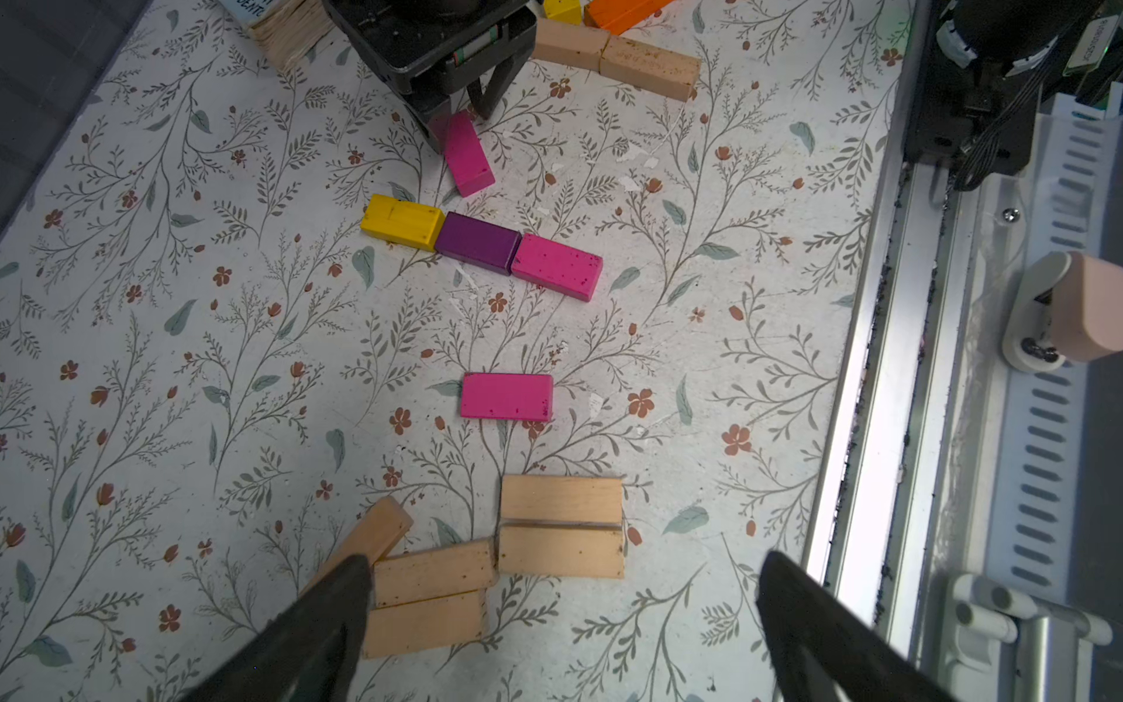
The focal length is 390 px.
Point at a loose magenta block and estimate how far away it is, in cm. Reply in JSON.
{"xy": [506, 398], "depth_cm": 25.8}
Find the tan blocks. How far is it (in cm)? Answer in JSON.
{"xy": [560, 534], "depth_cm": 23.9}
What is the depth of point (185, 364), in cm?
30.8
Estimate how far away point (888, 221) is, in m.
0.270
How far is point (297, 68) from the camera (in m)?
0.363
